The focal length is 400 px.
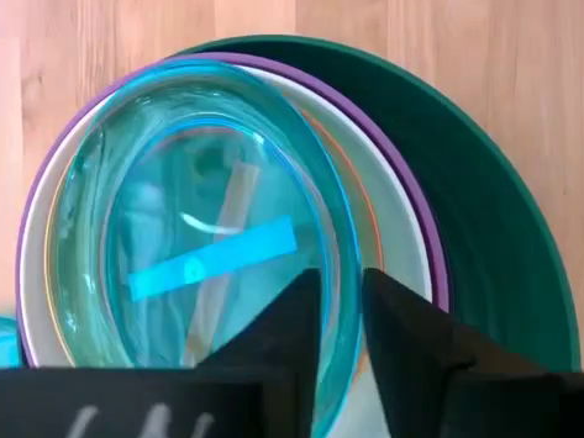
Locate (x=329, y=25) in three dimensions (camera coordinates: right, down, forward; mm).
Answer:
(19, -99, 205)

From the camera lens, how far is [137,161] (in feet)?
0.607

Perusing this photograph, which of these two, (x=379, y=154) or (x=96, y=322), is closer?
(x=379, y=154)

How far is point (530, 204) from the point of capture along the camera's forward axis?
12.8 cm

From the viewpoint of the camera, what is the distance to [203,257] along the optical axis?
6.99 inches

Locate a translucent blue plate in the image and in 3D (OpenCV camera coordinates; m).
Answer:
(204, 232), at (-0.038, 0.006, 0.178)

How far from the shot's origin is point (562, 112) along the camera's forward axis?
17.4cm

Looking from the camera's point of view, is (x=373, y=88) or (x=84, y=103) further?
(x=84, y=103)

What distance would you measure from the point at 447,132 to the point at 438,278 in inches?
1.99

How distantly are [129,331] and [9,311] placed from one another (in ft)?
0.506

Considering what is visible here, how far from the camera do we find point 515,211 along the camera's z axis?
130mm

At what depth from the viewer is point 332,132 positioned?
14.3 centimetres

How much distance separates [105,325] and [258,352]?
15.3cm

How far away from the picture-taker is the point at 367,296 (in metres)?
0.100

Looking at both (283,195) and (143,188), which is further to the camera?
(143,188)

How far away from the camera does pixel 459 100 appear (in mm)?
187

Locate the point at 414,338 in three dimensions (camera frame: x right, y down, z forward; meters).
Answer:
(0.021, 0.021, 0.068)

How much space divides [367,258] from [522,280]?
2.05 inches
